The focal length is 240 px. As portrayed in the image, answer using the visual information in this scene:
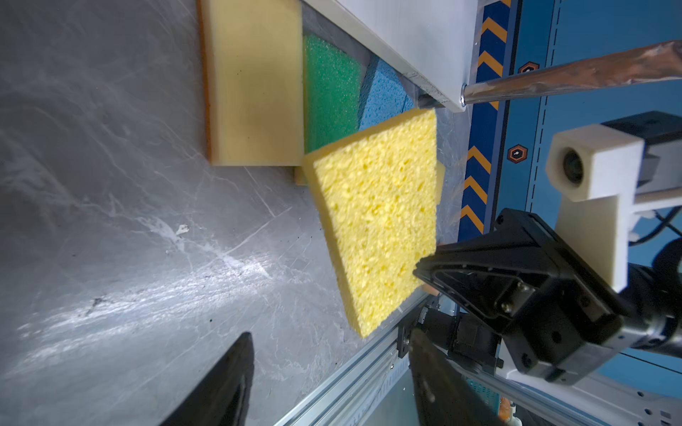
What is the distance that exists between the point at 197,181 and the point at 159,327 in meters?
0.092

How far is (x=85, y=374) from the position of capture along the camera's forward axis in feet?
0.430

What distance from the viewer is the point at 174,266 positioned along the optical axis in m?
0.158

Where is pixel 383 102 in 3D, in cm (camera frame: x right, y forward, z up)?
(6.3, 29.1, 12.1)

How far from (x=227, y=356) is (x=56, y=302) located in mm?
112

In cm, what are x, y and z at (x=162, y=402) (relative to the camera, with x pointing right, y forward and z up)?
(-11.5, 16.2, -12.3)

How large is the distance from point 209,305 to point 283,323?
0.081m

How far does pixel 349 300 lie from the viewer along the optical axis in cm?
14.6

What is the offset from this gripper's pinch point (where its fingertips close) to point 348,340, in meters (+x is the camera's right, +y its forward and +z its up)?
(0.022, 0.230, -0.116)

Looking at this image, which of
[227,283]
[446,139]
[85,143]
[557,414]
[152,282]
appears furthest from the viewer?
[446,139]

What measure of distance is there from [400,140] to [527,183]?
70.3 cm

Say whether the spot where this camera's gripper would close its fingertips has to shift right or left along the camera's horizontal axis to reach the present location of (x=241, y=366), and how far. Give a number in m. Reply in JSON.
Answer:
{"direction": "left", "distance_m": 0.030}

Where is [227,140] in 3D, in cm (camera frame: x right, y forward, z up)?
(-6.7, 15.3, 4.1)

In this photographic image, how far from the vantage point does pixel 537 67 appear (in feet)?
1.995

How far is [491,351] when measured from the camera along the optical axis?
0.402 m

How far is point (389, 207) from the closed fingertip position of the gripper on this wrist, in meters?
0.076

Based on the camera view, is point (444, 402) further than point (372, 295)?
No

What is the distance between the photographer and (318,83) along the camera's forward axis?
0.208 m

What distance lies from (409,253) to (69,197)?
19.1 centimetres

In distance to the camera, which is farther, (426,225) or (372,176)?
(426,225)

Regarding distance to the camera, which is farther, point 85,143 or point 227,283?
point 227,283

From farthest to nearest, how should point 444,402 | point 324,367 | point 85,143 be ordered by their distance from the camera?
point 324,367, point 85,143, point 444,402

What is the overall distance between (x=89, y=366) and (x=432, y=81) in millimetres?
353

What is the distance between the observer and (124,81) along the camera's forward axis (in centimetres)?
12.9

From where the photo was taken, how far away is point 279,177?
211 millimetres

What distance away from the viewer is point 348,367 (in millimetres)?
337

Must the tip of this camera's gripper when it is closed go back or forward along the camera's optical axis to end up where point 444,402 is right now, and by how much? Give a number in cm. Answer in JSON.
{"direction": "back", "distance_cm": 2.6}
